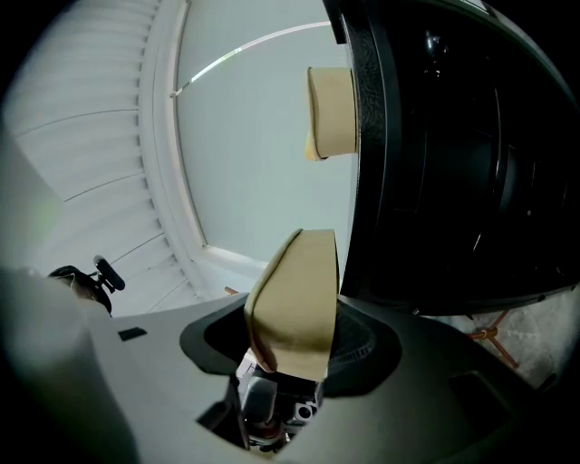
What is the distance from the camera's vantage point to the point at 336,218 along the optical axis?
2.642ft

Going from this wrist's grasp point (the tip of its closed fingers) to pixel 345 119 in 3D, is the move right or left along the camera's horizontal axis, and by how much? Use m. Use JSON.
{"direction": "right", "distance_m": 0.059}

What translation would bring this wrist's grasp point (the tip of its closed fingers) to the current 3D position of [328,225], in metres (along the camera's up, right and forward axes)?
(0.074, 0.243, 0.737)

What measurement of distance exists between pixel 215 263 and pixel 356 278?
144.5 cm

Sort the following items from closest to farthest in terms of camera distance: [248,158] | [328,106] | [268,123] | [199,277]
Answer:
[328,106] → [268,123] → [248,158] → [199,277]

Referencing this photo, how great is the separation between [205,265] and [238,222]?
0.719 meters

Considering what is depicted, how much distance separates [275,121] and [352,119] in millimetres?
802

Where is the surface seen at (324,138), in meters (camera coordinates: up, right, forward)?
(0.094, 0.035, 0.126)

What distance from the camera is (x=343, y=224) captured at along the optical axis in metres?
0.804

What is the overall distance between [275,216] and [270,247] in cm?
29.4

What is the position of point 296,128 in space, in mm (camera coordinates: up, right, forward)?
(562, 33, 668)

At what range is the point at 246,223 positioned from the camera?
1.101 meters

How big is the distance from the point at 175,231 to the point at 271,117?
58.18 inches

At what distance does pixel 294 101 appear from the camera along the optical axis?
1.970ft

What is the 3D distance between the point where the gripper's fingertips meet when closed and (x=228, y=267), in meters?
1.277

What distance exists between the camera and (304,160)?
73.5 centimetres

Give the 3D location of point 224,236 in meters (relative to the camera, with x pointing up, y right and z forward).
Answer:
(-0.085, -0.670, 1.300)

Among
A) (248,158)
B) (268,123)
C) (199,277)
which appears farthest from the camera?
(199,277)

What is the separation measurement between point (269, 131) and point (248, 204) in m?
0.527

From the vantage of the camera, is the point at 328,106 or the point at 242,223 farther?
the point at 242,223

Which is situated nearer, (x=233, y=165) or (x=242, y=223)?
(x=233, y=165)

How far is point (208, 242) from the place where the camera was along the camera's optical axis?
4.842ft

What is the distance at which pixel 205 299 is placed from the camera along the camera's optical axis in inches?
68.60

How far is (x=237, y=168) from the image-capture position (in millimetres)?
909

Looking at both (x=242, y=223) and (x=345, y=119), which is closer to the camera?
(x=345, y=119)

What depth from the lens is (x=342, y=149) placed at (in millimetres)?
135

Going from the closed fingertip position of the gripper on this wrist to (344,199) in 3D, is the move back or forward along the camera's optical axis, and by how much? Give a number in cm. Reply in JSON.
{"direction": "forward", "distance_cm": 63.5}
